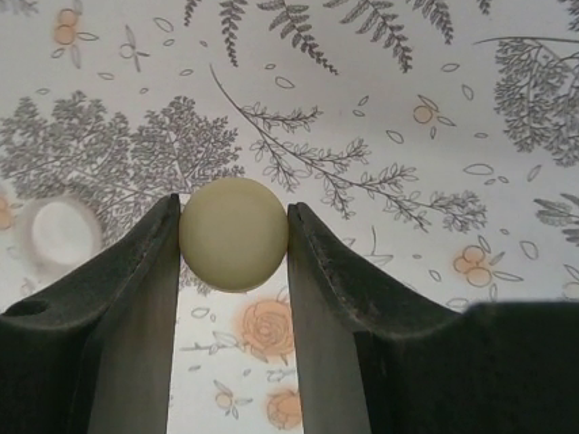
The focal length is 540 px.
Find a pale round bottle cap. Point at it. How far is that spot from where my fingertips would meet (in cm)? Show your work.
Where the fingertips would meet: at (235, 211), depth ≈ 14.9 cm
Pale round bottle cap: at (233, 232), depth ≈ 13.6 cm
Forward = object depth − fingertip depth = 13.6 − 14.9 = -1.3 cm
Right of the fingertips ≈ 0.0 cm
Down from the fingertips ≈ 0.4 cm
Total distance = √(forward² + right² + down²) = √((-1.3)² + 0.0² + 0.4²) = 1.4 cm
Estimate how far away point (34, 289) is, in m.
0.263
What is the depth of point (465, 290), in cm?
22.4
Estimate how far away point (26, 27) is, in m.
0.250
